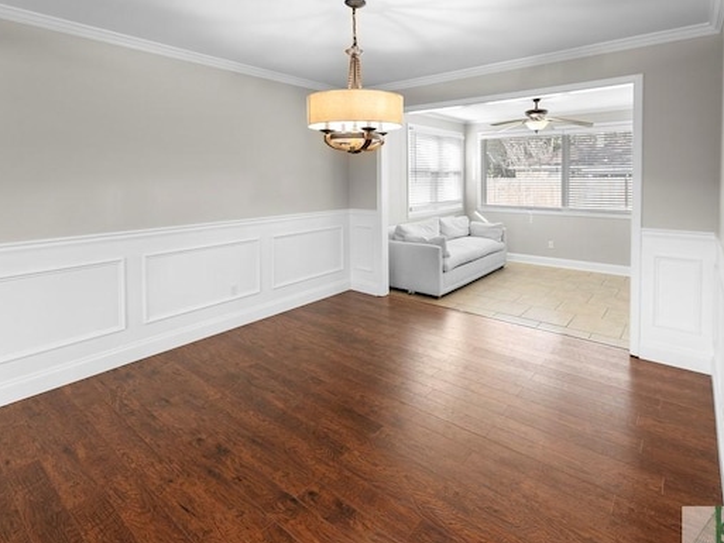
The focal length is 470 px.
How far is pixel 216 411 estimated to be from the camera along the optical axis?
3.08 m

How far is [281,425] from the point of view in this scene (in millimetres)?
2880

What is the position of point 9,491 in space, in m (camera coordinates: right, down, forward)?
(-1.69, 1.06, 2.34)

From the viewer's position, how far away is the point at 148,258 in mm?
4056

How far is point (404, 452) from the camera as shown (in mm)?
2567

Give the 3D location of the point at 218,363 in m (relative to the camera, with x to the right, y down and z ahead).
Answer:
(-1.17, 0.74, 3.89)

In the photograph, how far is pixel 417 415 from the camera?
9.68ft

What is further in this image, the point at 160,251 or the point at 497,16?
the point at 160,251

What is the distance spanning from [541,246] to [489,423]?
5.74 m

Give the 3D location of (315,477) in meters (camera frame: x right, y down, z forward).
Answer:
(-0.23, 1.02, 2.36)

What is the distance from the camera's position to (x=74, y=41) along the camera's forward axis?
3446mm

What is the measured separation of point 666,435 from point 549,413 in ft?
2.06

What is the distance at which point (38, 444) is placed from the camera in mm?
2743

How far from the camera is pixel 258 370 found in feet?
12.2

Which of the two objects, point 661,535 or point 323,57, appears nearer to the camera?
point 661,535

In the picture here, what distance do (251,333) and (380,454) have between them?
238 cm

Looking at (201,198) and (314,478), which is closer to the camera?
(314,478)

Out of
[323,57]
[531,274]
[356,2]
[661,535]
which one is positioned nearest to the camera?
[661,535]

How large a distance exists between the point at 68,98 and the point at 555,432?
13.0 ft

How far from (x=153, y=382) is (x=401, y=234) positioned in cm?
372

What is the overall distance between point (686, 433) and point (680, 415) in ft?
0.79

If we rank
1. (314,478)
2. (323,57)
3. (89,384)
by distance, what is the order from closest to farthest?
(314,478)
(89,384)
(323,57)

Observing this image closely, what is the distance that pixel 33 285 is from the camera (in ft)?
11.0
